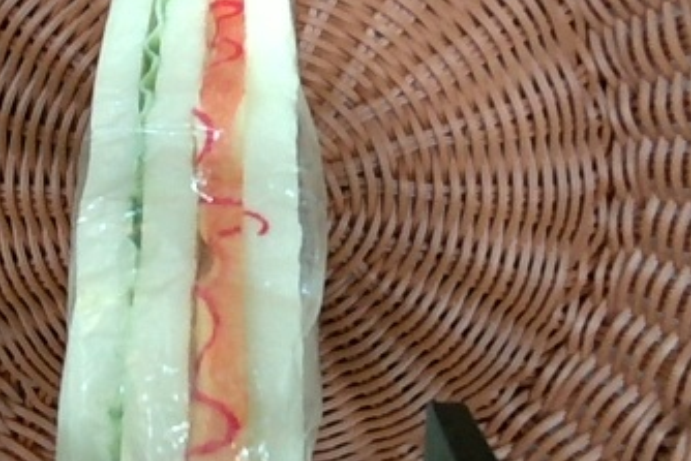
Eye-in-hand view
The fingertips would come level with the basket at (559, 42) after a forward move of 9.1 centimetres.
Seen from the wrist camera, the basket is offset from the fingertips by 10.5 centimetres right.
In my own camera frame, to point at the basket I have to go up.
